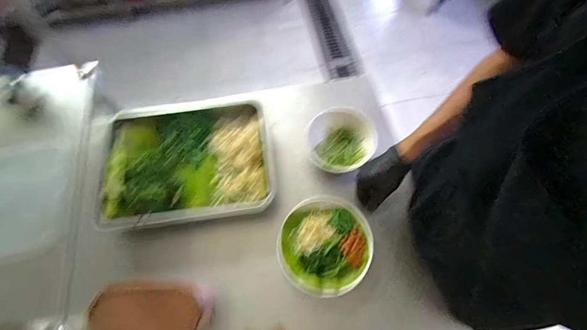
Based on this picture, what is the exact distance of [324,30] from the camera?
2203mm

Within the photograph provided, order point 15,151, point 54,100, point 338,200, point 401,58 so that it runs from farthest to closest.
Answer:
point 401,58
point 54,100
point 15,151
point 338,200

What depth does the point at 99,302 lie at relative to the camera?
43.6 centimetres

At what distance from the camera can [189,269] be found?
59.7cm

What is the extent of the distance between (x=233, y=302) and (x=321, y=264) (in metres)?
0.21

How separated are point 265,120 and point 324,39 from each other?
5.747 feet

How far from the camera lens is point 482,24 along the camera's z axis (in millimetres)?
1973

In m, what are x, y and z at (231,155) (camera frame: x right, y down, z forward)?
(-0.154, -0.022, 0.684)

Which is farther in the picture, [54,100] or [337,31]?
[337,31]

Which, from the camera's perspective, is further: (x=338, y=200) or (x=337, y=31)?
(x=337, y=31)

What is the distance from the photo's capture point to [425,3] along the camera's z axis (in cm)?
192.2

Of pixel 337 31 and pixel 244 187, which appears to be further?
pixel 337 31

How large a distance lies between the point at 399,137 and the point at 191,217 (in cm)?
152.3

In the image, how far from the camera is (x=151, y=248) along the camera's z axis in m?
0.59

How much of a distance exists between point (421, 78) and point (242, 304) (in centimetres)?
204.0

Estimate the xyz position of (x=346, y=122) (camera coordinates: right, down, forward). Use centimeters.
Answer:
(13.6, -10.9, 70.7)

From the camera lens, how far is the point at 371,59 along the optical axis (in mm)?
1955

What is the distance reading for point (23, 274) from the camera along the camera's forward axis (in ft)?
1.97

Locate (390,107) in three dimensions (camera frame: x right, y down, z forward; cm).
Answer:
(59.9, -35.6, 172.0)

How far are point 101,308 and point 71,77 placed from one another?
70.5cm

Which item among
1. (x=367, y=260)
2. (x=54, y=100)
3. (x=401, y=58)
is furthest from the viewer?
(x=401, y=58)

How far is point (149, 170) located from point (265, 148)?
27.6 cm

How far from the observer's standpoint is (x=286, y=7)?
1996mm
